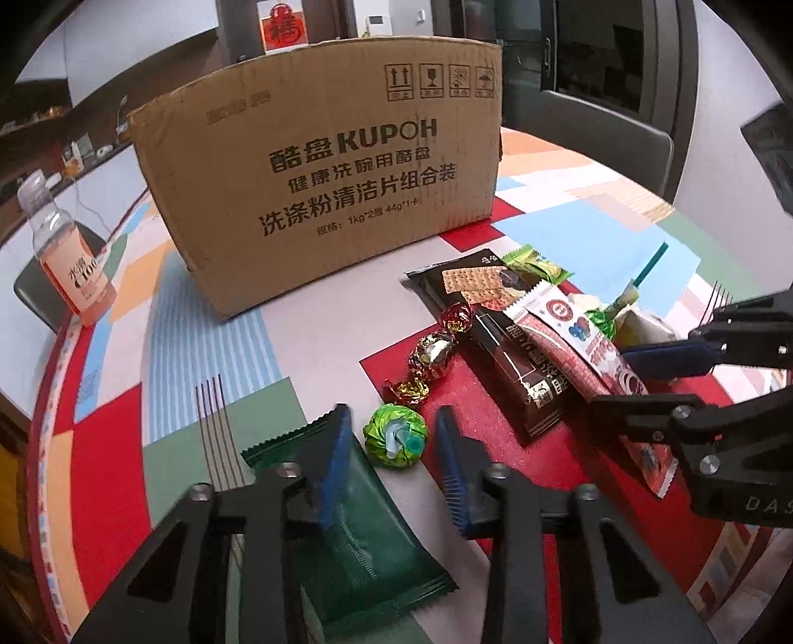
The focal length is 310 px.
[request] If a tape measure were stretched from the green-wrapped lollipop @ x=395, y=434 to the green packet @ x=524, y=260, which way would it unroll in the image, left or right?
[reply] right
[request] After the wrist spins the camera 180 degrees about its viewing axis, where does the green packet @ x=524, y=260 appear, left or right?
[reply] left
